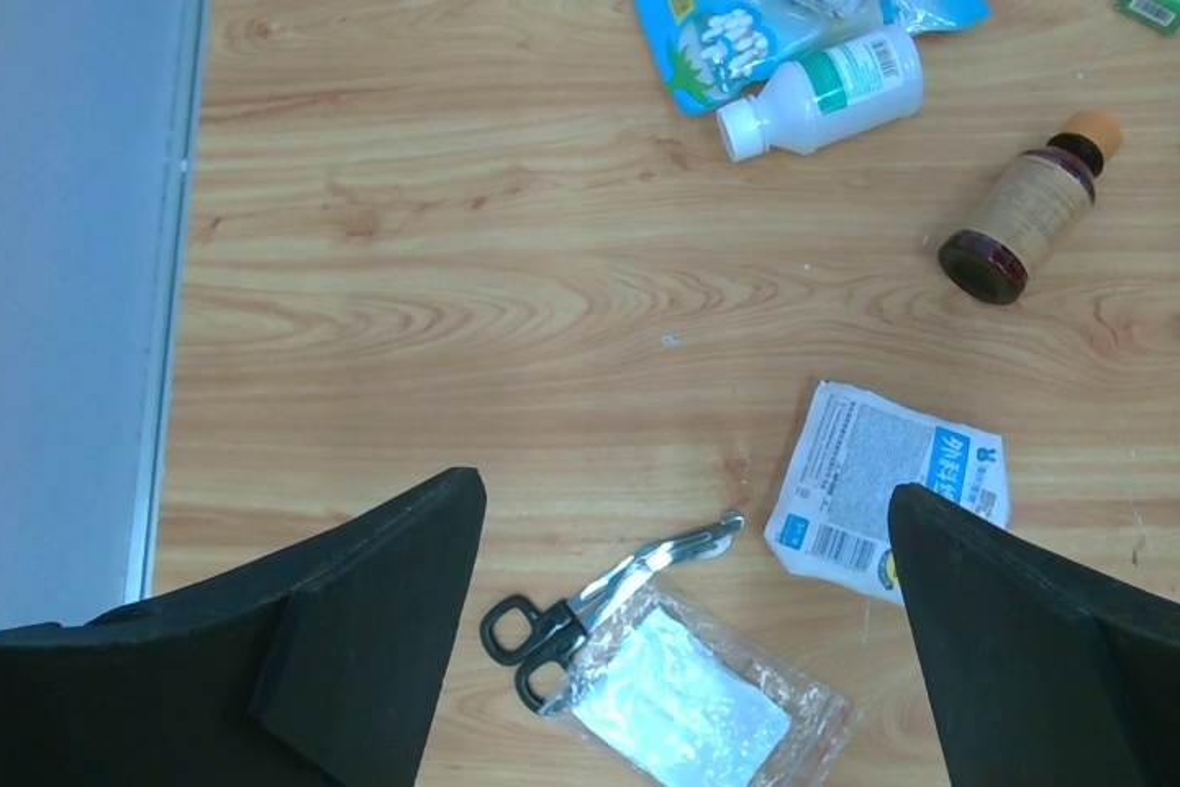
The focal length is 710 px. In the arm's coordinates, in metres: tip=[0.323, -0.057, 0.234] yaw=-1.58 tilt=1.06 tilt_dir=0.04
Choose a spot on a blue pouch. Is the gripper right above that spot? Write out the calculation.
Blue pouch: at (718, 41)
Spot straight below the gripper: (723, 515)
Gap right in the image ≈ -0.003 m
Gap up in the image ≈ 0.251 m
Image right, in the arm's axes = (cos(yaw), sin(yaw)) = (cos(-1.58), sin(-1.58)) = (-0.009, -1.000)
Image up, in the arm's axes = (-sin(yaw), cos(yaw)) = (1.000, -0.009)
Move = gap right × image right + gap up × image up = -0.003 × (-0.009, -1.000) + 0.251 × (1.000, -0.009) = (0.251, 0.001) m
Target = tip + move = (0.323, -0.057) + (0.251, 0.001) = (0.574, -0.056) m
Length of the move = √(0.251² + 0.001²) = 0.251 m
Lined up (within 0.02 m)? 0.251 ≥ 0.02, so no
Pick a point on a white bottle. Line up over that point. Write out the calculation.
White bottle: at (849, 89)
Spot straight below the gripper: (723, 515)
Gap right in the image ≈ 0.062 m
Gap up in the image ≈ 0.206 m
Image right, in the arm's axes = (cos(yaw), sin(yaw)) = (cos(-1.58), sin(-1.58)) = (-0.009, -1.000)
Image up, in the arm's axes = (-sin(yaw), cos(yaw)) = (1.000, -0.009)
Move = gap right × image right + gap up × image up = 0.062 × (-0.009, -1.000) + 0.206 × (1.000, -0.009) = (0.205, -0.064) m
Target = tip + move = (0.323, -0.057) + (0.205, -0.064) = (0.528, -0.121) m
Length of the move = √(0.205² + (-0.064)²) = 0.215 m
Lined up already (within 0.02 m)? 0.215 ≥ 0.02, so no
